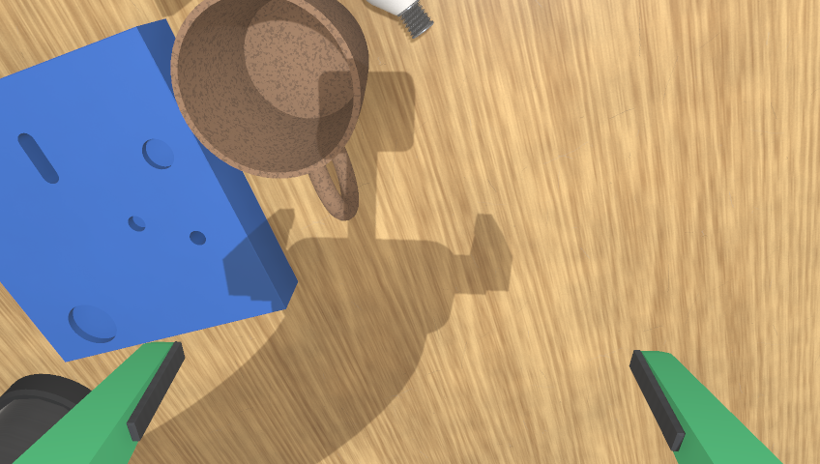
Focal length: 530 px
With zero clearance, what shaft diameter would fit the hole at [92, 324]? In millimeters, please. 33
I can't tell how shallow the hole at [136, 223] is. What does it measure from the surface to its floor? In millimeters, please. 6
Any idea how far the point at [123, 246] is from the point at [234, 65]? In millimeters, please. 134
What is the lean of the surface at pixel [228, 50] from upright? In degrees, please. 5
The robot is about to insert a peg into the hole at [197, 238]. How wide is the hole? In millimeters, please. 10
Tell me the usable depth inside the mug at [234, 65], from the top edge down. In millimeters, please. 70
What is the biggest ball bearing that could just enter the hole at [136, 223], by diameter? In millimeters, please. 11
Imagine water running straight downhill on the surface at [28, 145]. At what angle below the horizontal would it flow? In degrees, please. 90
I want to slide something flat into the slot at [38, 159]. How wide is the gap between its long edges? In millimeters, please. 10
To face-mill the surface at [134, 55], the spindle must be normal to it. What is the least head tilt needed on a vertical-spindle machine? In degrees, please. 0
